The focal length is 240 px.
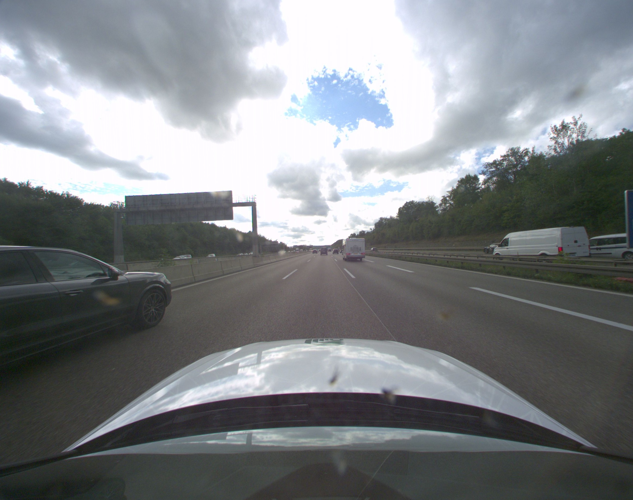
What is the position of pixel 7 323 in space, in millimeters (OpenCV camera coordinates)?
(-3501, 825, 2646)

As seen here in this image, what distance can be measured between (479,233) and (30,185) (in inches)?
3740

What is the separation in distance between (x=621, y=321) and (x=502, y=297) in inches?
91.9

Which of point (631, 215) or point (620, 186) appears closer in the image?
point (631, 215)

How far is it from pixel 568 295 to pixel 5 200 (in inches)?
2680

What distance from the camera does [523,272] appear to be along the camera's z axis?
1123 cm

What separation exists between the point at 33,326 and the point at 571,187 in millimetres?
47421

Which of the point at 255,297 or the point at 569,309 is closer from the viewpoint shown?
the point at 569,309

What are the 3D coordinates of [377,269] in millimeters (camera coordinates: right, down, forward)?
(3935, 1456, 16456)

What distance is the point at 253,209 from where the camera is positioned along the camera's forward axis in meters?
31.4

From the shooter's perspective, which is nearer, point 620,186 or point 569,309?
point 569,309

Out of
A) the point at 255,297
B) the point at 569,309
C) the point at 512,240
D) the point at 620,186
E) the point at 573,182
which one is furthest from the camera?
the point at 573,182

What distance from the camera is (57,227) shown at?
43.4m

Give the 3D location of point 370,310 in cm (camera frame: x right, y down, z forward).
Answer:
(120, 147, 570)

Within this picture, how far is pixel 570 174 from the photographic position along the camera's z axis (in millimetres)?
27417

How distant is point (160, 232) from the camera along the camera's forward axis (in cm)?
7588

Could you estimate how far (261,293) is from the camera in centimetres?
827

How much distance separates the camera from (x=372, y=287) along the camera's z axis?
908cm

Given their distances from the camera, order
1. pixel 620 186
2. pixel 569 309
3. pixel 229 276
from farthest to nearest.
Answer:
1. pixel 620 186
2. pixel 229 276
3. pixel 569 309

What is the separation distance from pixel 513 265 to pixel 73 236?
69116 millimetres

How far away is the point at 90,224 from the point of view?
184 feet

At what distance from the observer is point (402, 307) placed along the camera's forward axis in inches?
234

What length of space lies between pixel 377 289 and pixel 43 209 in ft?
206
